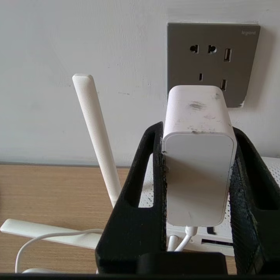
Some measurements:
Input: whats closer to the camera the wall socket at pixel (213,58) or the adapter at pixel (198,156)
Output: the adapter
Input: Quick one: depth of the surface at (131,109)?
Output: 0.294m
Input: Let me know the depth of the surface at (119,147).
Output: 0.334m
Input: How far away from the viewer does the surface at (70,187) sit?
Output: 0.329m
Input: Measured from the camera, is the surface at (278,105) farther than the surface at (131,136)? Reply YES or NO.
Output: NO
